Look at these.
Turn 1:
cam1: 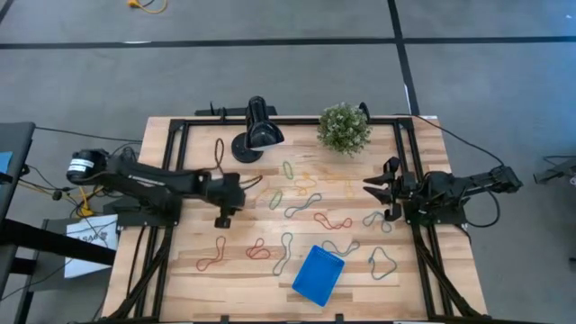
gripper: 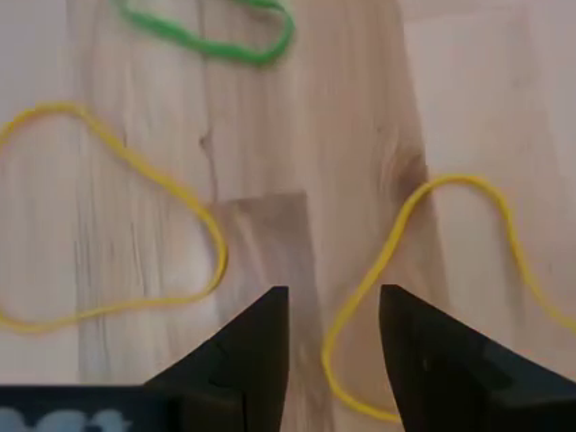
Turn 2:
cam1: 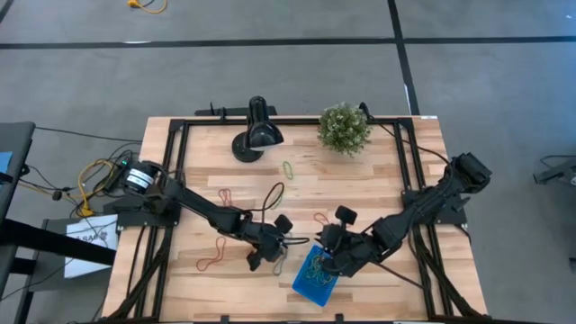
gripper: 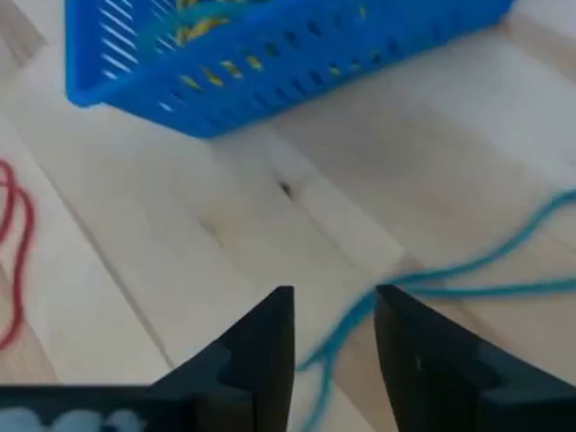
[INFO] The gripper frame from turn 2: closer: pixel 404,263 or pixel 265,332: Pixel 265,332.
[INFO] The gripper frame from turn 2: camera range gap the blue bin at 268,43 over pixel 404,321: 5 cm.
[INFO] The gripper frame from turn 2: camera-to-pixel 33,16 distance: 26 cm.
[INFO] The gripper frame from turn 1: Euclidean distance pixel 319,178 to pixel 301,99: 3 cm.
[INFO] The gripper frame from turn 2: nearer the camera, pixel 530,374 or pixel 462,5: Pixel 530,374.
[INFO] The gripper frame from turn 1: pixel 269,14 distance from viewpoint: 17 cm.
